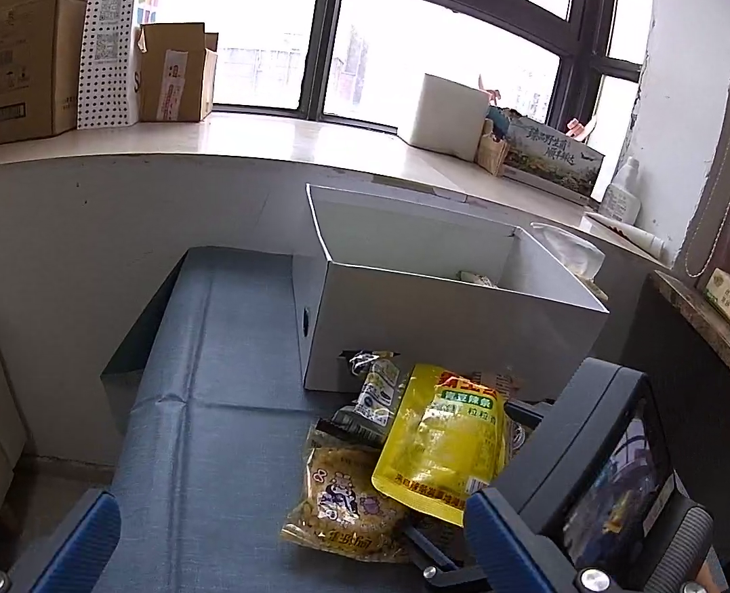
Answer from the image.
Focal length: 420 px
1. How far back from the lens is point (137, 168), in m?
0.469 metres
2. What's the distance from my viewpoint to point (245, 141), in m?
0.597 metres
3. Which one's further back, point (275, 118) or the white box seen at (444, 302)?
point (275, 118)
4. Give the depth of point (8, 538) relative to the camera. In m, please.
0.519 metres
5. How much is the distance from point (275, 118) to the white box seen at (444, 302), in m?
0.776 metres
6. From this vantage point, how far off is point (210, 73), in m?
0.765 metres
